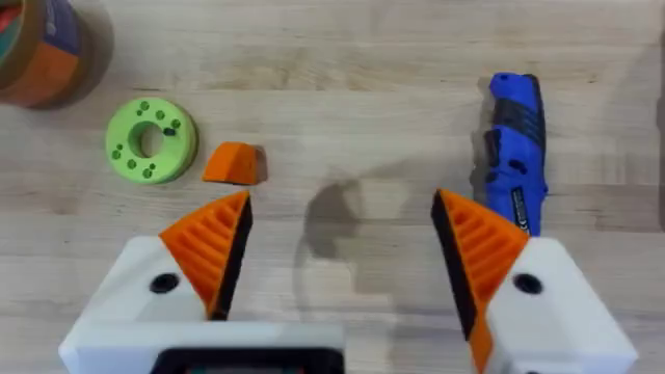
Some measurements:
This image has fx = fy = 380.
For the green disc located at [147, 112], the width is 91 millimeters.
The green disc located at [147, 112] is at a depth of 384 millimeters.
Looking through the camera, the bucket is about 349 millimeters away.
